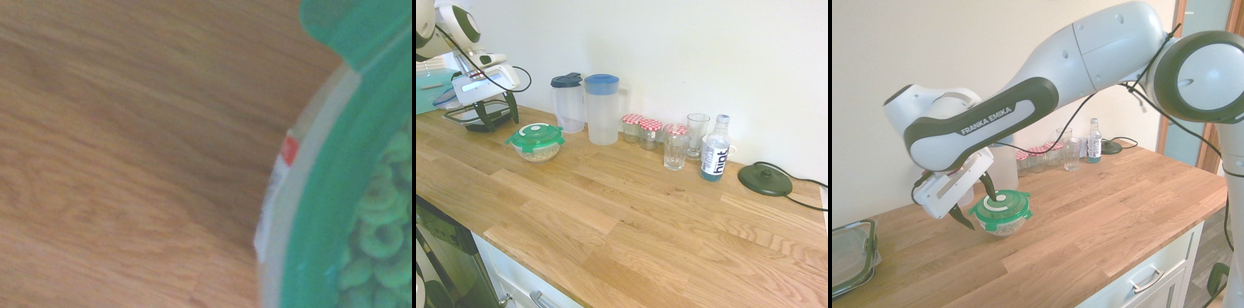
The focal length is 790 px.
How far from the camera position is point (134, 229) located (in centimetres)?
26.2

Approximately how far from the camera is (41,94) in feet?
0.81

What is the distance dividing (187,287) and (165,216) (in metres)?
0.03

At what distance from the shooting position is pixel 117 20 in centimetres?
25.0

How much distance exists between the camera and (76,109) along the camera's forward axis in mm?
251

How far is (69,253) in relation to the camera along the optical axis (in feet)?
0.84

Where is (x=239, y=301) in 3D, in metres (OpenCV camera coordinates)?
(0.011, 0.050, 0.277)

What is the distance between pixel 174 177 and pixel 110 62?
0.144ft

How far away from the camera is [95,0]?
24.7 centimetres

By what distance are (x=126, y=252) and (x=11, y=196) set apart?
42 millimetres

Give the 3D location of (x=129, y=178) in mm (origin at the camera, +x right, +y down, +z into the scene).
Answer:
(-25, 8, 259)

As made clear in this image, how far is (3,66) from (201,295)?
101 mm

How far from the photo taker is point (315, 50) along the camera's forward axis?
27.2 cm

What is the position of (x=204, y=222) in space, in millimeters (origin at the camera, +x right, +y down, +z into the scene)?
(-1, 23, 269)

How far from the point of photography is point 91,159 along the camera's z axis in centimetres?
25.5

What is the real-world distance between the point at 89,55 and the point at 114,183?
4.2 cm

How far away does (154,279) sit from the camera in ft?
0.88

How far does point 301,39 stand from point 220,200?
0.200 feet
